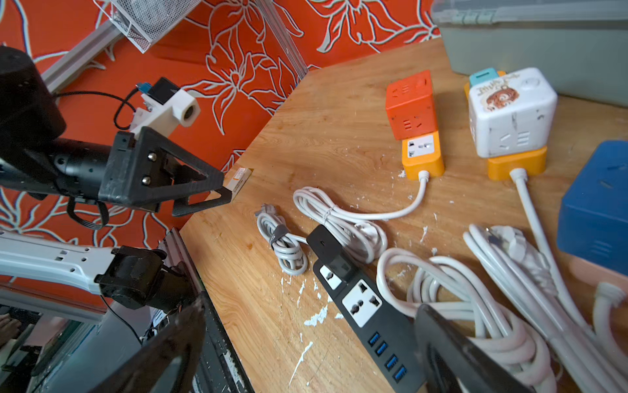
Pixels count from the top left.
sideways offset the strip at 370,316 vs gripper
Right: 64 millimeters

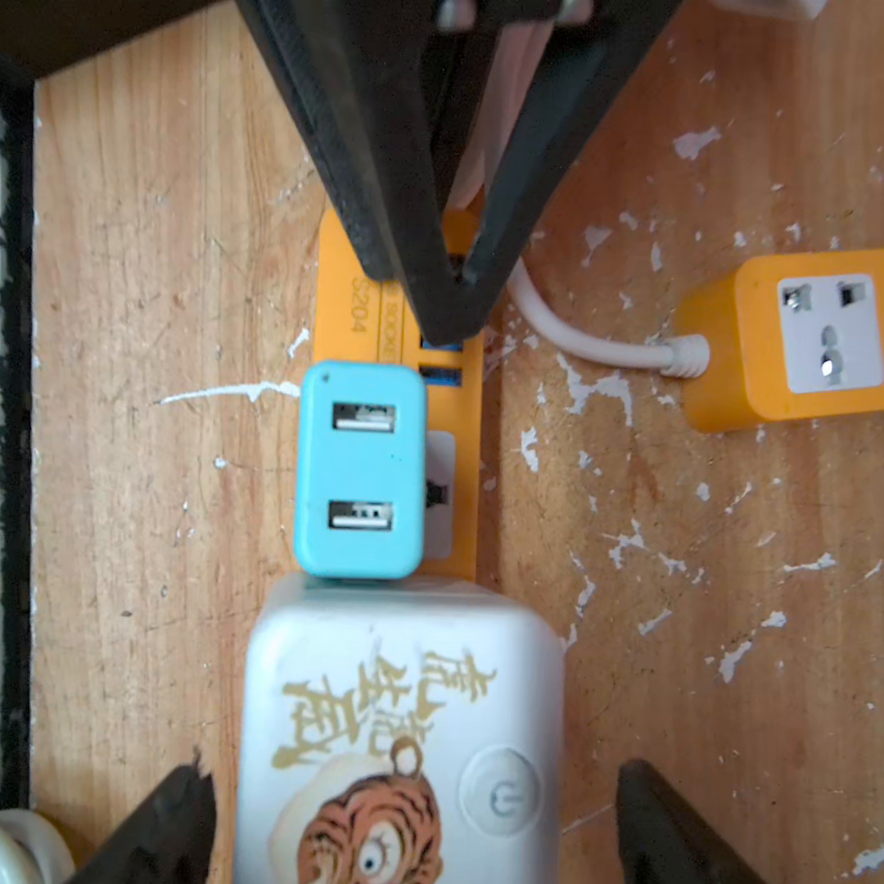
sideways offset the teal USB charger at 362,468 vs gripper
Left: 11 millimeters

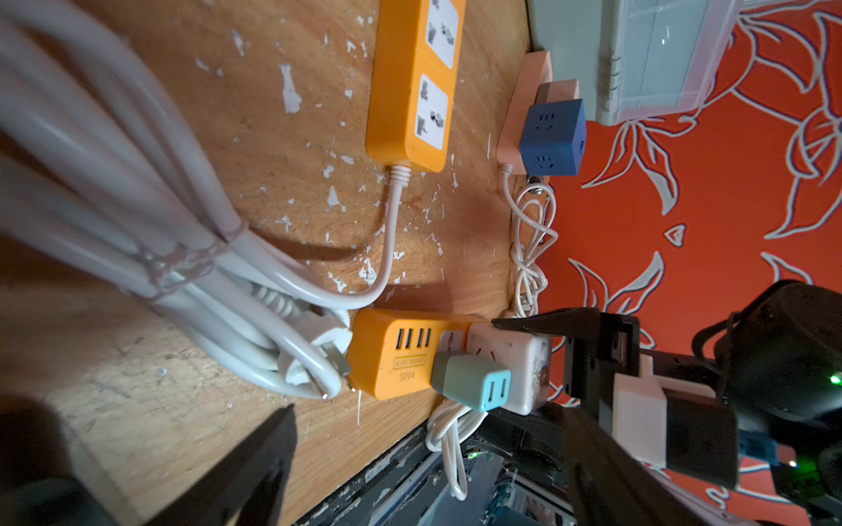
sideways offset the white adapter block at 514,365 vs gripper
Right: 66 millimeters

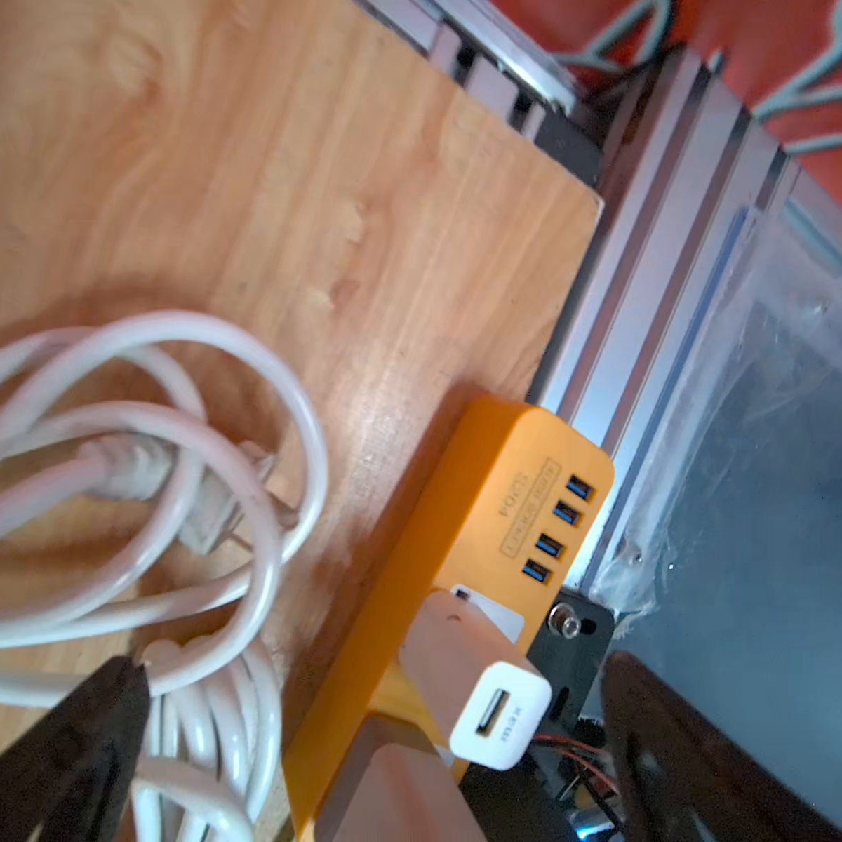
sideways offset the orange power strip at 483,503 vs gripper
Right: 35 millimeters

